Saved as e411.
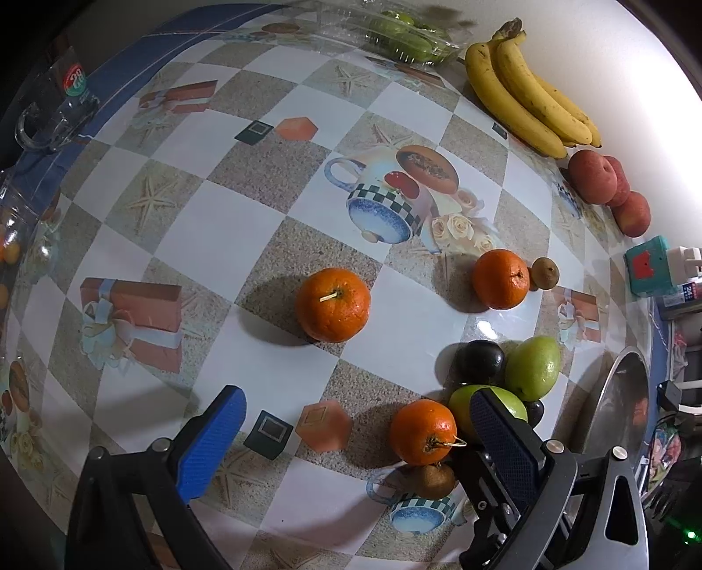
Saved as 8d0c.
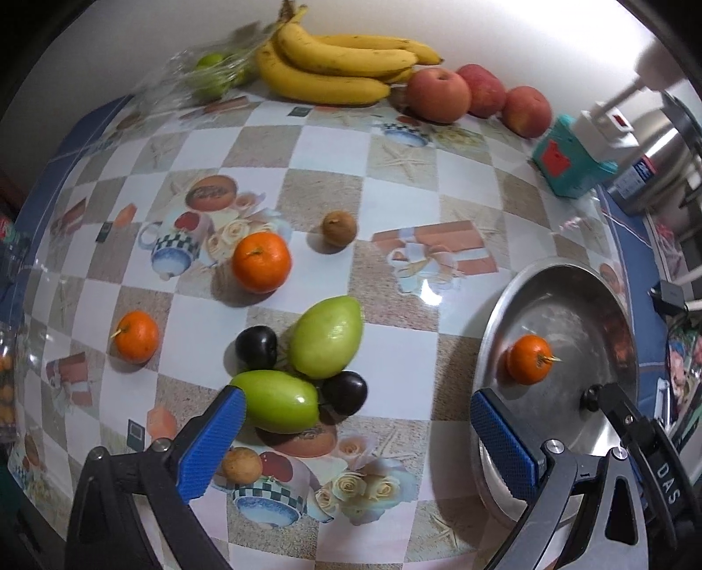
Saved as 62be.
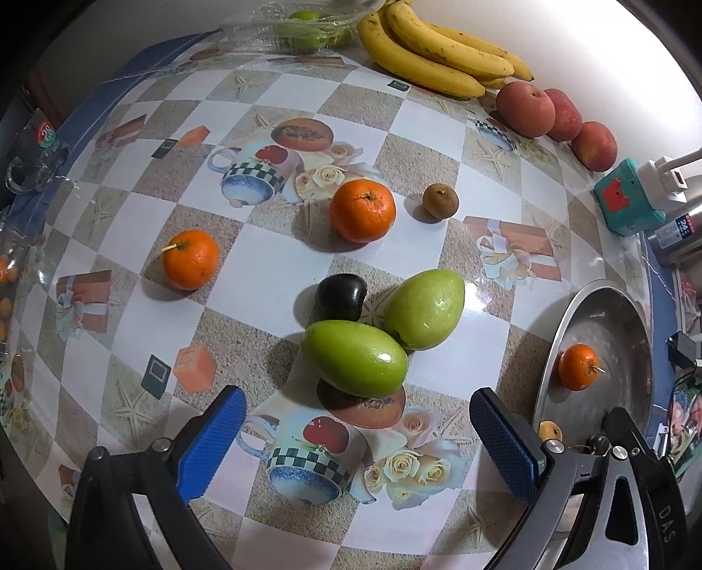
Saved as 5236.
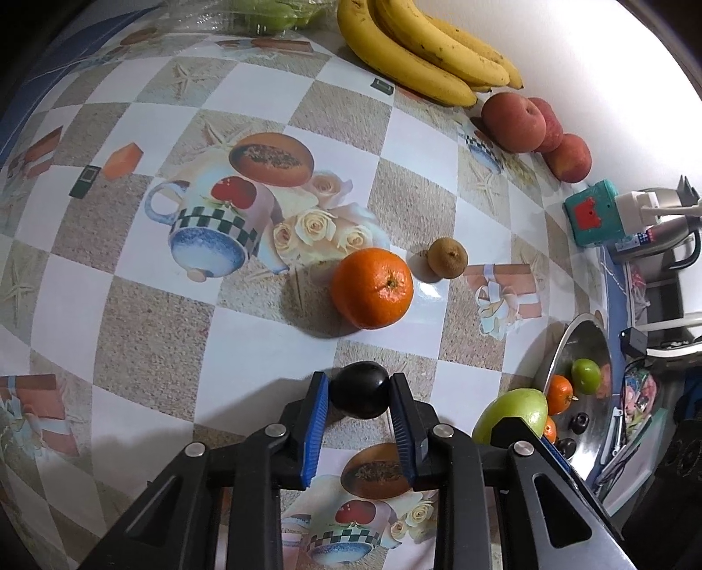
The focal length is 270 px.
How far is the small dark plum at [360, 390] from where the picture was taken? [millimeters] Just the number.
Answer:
114
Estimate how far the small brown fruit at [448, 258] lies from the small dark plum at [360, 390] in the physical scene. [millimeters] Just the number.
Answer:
90
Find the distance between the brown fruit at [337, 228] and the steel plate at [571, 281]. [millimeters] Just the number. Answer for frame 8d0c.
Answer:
206
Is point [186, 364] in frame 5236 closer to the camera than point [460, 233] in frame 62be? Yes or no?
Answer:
Yes.
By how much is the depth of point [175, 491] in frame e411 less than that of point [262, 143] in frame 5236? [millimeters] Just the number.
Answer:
91
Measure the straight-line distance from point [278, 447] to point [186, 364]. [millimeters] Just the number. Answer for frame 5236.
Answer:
75
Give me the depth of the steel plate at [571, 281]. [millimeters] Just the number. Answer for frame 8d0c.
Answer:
183
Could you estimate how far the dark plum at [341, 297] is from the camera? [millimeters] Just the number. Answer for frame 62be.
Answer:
141
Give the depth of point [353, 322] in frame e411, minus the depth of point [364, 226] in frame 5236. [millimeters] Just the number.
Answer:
-30
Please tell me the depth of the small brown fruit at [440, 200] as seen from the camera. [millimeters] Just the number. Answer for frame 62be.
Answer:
161
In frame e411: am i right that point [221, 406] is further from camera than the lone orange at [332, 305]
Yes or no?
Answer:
No.
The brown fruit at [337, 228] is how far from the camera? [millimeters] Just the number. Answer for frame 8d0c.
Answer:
173
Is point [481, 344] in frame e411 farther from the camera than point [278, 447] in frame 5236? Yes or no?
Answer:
Yes.
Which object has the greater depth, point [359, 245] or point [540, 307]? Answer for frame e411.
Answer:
point [540, 307]
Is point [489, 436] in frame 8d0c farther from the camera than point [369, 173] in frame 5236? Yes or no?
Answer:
No.
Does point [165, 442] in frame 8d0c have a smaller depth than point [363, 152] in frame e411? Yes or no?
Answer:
Yes.
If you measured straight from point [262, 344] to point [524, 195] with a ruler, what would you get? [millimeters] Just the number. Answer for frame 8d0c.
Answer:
282
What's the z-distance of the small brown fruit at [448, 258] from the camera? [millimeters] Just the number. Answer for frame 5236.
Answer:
148
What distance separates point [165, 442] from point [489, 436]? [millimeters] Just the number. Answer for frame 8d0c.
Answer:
115
